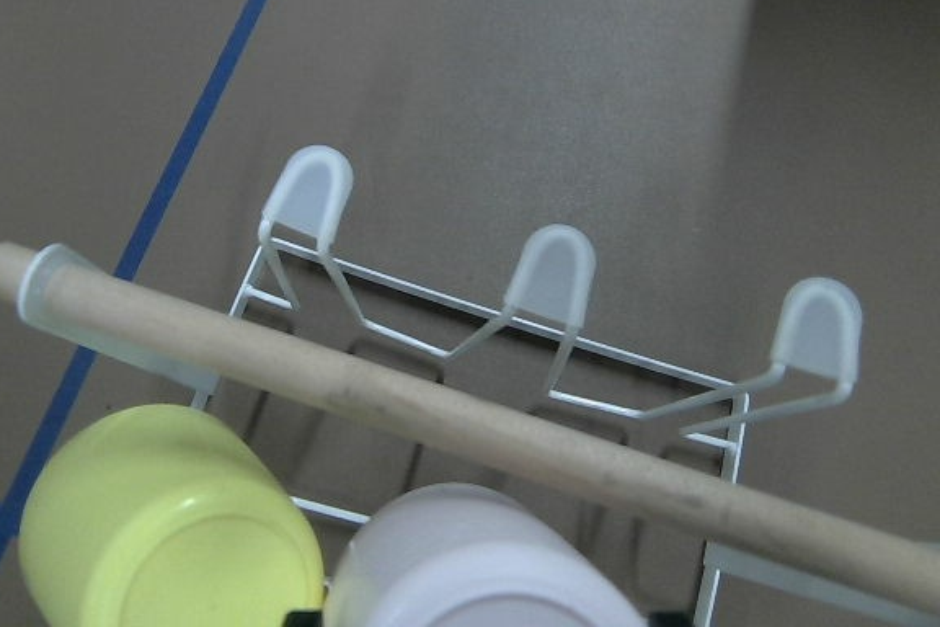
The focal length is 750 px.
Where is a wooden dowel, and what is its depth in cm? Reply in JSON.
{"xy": [886, 565], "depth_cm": 15.6}
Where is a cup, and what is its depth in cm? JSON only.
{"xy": [159, 524], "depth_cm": 17.2}
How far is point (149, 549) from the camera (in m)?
0.17
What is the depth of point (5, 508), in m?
0.33
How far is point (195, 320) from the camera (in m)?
0.17
